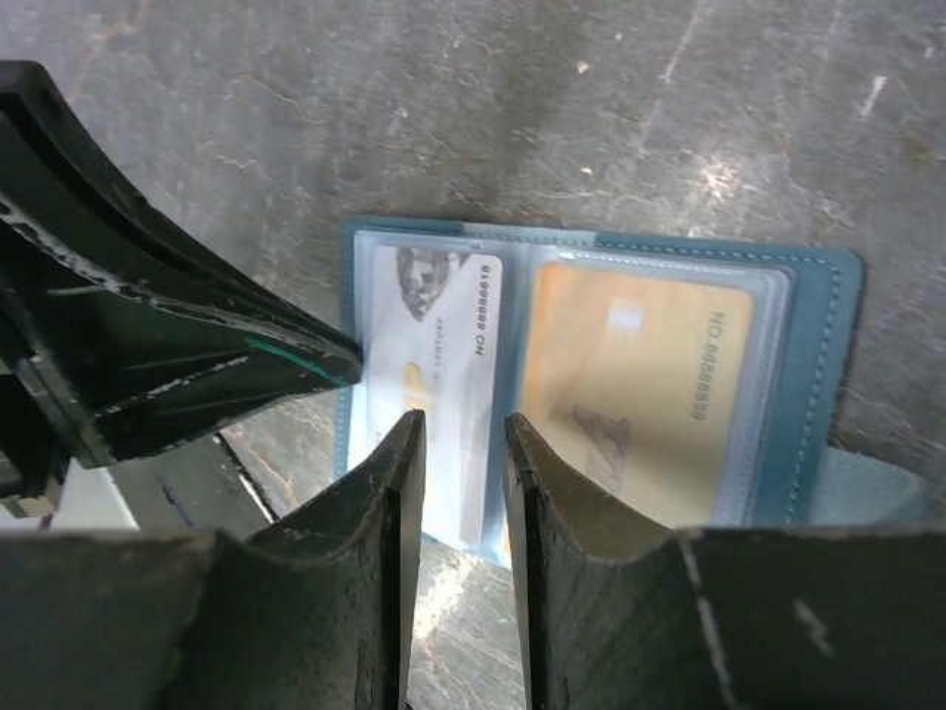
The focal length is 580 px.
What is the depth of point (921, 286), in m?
0.11
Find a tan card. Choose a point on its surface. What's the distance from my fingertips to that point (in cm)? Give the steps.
Where the fingertips would meet: pixel (462, 425), depth ≈ 14.9 cm
Tan card: pixel (636, 355), depth ≈ 14.3 cm
Ahead = object depth - fingertip depth = 14.3 - 14.9 = -0.6 cm
Right of the fingertips ≈ 4.3 cm
Down from the fingertips ≈ -1.8 cm
Total distance = √(ahead² + right² + down²) = √((-0.6)² + 4.3² + (-1.8)²) = 4.7 cm
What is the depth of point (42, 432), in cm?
16.3
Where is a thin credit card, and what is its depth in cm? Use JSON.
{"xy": [435, 296], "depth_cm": 17.1}
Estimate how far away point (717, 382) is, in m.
0.13
